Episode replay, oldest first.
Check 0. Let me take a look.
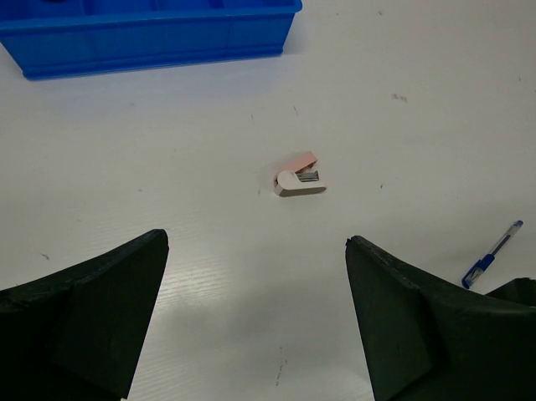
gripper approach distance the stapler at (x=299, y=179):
20cm
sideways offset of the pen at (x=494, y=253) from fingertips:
32cm right
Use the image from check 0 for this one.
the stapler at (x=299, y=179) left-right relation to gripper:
Right
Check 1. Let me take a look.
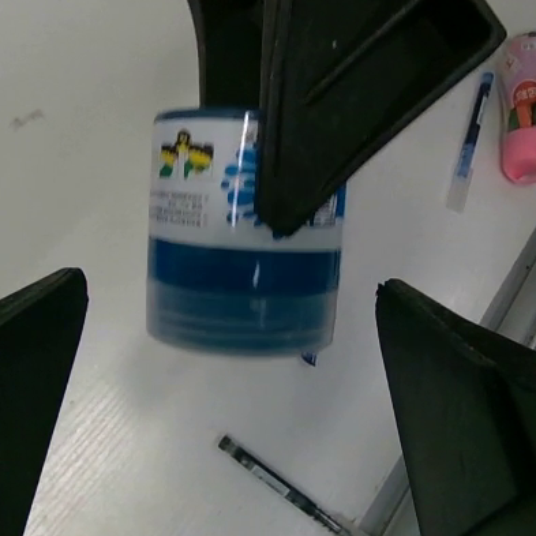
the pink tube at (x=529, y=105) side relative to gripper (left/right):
Right
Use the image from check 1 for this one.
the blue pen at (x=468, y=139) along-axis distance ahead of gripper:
28cm
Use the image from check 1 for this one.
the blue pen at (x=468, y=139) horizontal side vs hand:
Right
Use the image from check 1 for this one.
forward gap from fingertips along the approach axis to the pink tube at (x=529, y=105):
28cm
